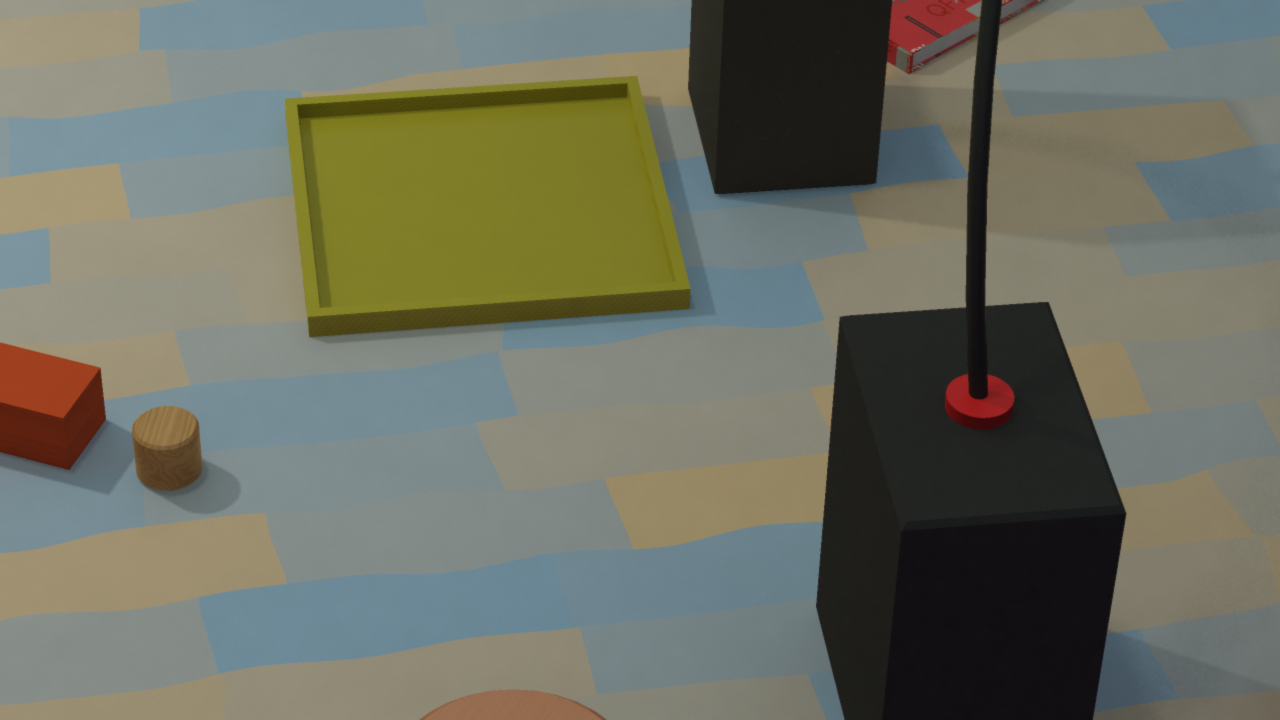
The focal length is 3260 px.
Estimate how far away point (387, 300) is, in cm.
130.7
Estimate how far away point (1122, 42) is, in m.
1.465
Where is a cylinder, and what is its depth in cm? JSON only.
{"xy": [167, 448], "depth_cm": 120.8}
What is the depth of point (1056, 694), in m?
1.071
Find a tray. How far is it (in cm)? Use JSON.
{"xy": [481, 206], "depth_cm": 135.6}
